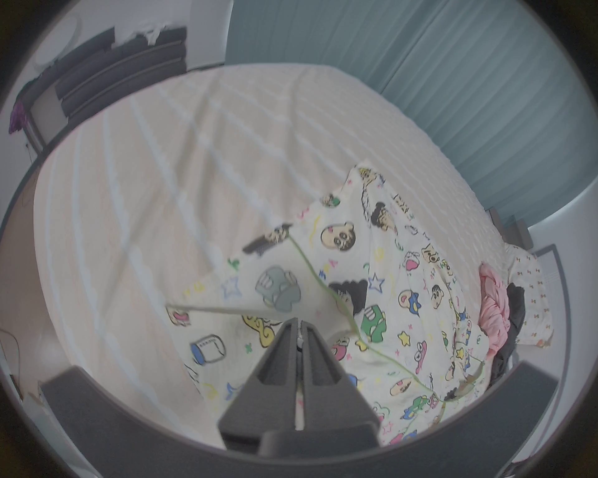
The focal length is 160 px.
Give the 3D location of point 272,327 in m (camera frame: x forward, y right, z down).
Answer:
(0.143, -0.024, 0.086)

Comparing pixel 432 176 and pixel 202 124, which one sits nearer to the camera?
pixel 202 124

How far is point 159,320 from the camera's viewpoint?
11.2 cm

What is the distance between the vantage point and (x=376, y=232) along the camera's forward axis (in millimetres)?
225

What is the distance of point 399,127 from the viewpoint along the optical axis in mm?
510

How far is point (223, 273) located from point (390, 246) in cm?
22.4

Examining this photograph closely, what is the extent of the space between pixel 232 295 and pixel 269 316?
0.137ft

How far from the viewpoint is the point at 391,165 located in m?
0.338

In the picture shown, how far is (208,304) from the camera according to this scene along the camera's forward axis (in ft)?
0.432

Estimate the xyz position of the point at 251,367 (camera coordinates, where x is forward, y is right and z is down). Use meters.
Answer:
(0.120, -0.043, 0.118)

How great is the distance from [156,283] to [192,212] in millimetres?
85

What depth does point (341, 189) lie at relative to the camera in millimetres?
238

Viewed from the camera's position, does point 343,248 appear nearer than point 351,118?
Yes

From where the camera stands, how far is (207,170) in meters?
0.186

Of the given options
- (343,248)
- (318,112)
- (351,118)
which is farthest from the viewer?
(351,118)

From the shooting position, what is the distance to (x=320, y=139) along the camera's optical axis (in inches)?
11.19

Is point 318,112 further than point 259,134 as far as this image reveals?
Yes

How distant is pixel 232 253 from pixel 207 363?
0.360ft

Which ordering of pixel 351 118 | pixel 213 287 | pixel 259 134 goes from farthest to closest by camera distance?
pixel 351 118 > pixel 259 134 > pixel 213 287

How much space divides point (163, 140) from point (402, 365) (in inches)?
18.49

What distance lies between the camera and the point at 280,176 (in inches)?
8.47

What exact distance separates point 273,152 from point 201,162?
0.107 meters

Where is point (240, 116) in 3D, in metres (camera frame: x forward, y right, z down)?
(0.248, -0.108, -0.228)
